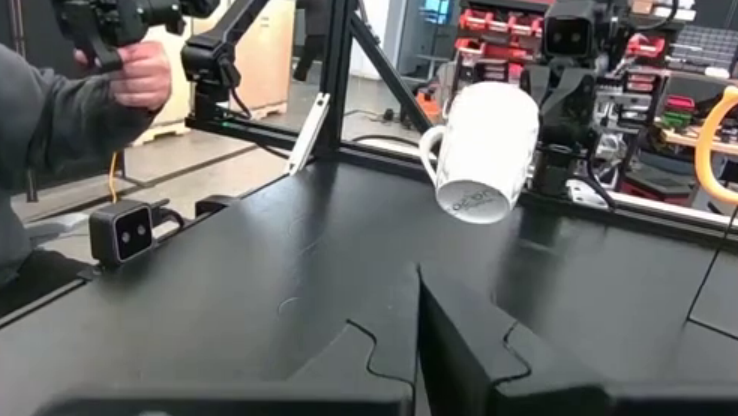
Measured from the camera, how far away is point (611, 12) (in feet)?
1.689

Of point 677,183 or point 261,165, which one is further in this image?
point 261,165

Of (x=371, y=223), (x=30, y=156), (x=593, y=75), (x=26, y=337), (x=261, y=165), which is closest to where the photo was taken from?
(x=26, y=337)

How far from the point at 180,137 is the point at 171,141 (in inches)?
4.05

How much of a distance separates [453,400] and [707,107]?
2.450 m

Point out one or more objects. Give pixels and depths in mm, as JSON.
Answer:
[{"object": "grey sleeve", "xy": [17, 98], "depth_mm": 637}]

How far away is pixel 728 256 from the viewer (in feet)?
2.037

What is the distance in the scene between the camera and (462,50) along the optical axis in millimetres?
2049

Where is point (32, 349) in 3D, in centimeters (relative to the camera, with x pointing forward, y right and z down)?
(32.3, -22.7, 9.5)

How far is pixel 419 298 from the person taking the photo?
85 mm

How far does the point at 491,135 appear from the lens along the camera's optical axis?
0.417 meters

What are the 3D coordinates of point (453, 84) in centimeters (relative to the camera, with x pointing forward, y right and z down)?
(211.8, 37.5, -54.5)

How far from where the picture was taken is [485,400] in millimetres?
61

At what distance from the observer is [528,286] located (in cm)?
49.1

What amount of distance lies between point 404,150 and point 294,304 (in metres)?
0.442

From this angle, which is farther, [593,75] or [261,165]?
[261,165]

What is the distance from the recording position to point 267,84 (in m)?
3.563

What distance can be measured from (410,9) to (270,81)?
1729 millimetres
